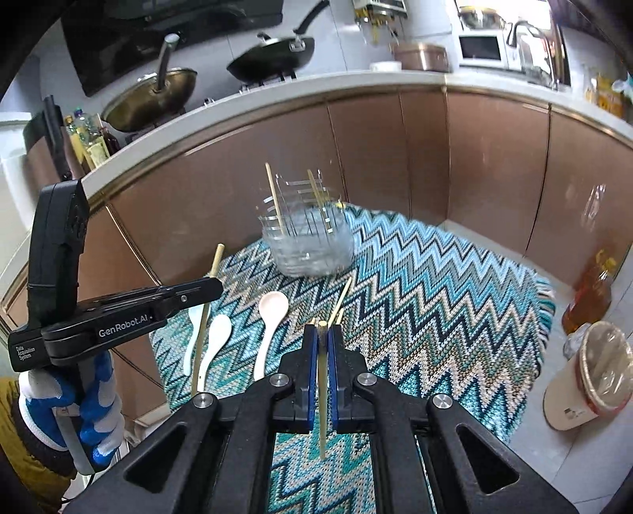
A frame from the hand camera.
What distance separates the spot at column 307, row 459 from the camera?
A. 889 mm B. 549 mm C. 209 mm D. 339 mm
C
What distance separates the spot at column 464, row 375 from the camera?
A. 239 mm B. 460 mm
A
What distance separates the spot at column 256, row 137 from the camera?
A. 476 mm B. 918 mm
A
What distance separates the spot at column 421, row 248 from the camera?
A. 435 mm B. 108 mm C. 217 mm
A
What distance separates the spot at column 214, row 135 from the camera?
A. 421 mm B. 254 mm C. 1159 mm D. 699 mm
A
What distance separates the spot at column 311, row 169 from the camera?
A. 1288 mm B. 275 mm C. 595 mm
C
